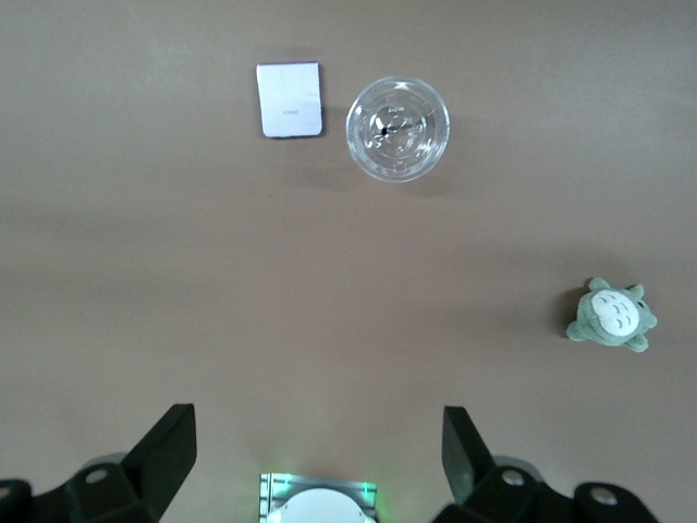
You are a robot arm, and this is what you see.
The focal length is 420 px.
1. Which is farther away in this picture, the point at (509, 64) or the point at (667, 345)?
the point at (667, 345)
2. which one is more distant the point at (453, 268) or the point at (281, 49)
the point at (453, 268)
3. What is the direct line distance between the phone at (291, 98) and the point at (453, 268)?
about 0.313 meters
